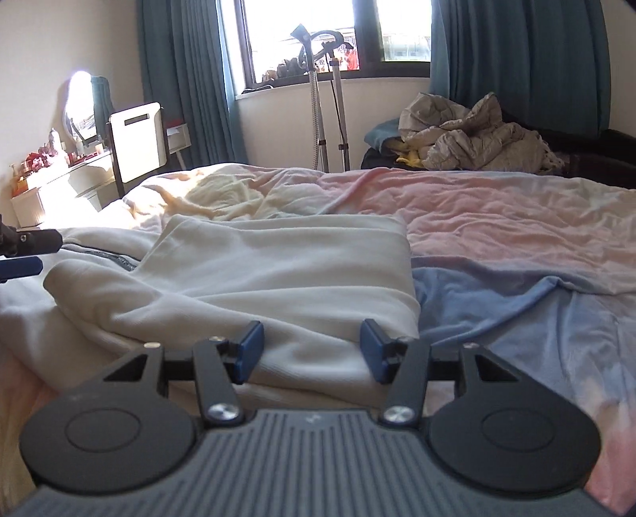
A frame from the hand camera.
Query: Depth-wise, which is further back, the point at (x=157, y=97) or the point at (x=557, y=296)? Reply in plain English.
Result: From the camera's viewpoint, the farther of the point at (x=157, y=97) and the point at (x=557, y=296) is the point at (x=157, y=97).
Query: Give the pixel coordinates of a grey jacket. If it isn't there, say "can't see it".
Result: (x=469, y=135)
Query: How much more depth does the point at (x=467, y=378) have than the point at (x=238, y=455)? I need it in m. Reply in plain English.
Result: Subtracting the depth of the point at (x=238, y=455) from that of the point at (x=467, y=378) gives 0.022 m.
